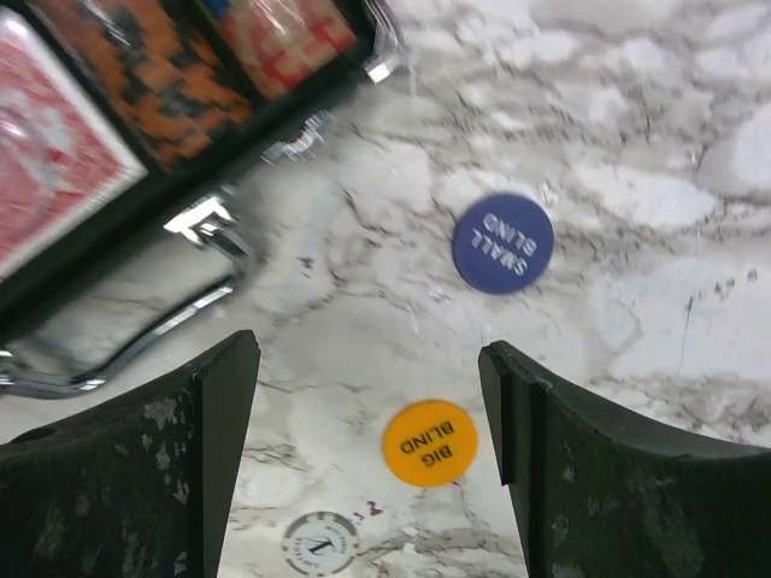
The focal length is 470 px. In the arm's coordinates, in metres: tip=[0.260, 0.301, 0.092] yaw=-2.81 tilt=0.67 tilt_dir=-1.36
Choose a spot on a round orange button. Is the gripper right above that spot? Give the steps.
Round orange button: at (429, 440)
Spot straight below the gripper: (362, 302)
Error right in the picture ≈ 0.032 m
Error up in the picture ≈ -0.074 m
Picture right, in the arm's axes = (cos(yaw), sin(yaw)) = (cos(-2.81), sin(-2.81)) = (-0.946, -0.326)
Picture up, in the arm's axes = (-sin(yaw), cos(yaw)) = (0.326, -0.946)
Move = error right · picture right + error up · picture up = 0.032 · (-0.946, -0.326) + (-0.074) · (0.326, -0.946) = (-0.054, 0.060) m
Target = tip + move = (0.260, 0.301) + (-0.054, 0.060) = (0.206, 0.361) m
Length of the move = √((-0.054)² + 0.060²) = 0.081 m
Lined up (within 0.02 m)? 0.081 ≥ 0.02, so no
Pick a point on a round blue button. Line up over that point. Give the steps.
Round blue button: at (504, 235)
Spot straight below the gripper: (362, 302)
Error right in the picture ≈ 0.066 m
Error up in the picture ≈ 0.029 m
Picture right, in the arm's axes = (cos(yaw), sin(yaw)) = (cos(-2.81), sin(-2.81)) = (-0.946, -0.326)
Picture up, in the arm's axes = (-sin(yaw), cos(yaw)) = (0.326, -0.946)
Move = error right · picture right + error up · picture up = 0.066 · (-0.946, -0.326) + 0.029 · (0.326, -0.946) = (-0.053, -0.049) m
Target = tip + move = (0.260, 0.301) + (-0.053, -0.049) = (0.207, 0.252) m
Length of the move = √((-0.053)² + (-0.049)²) = 0.072 m
Lined up before the move (within 0.02 m)? 0.072 ≥ 0.02, so no
